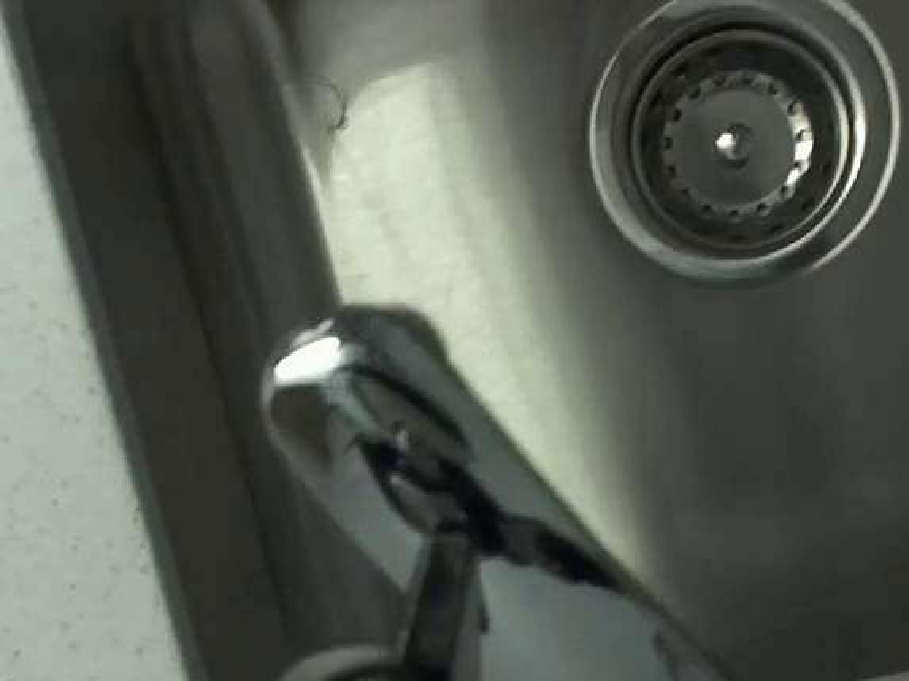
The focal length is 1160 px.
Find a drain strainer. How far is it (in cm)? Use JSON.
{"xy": [744, 135], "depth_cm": 45.8}
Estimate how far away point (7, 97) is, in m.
0.304
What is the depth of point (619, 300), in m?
0.457
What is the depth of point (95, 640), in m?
0.321
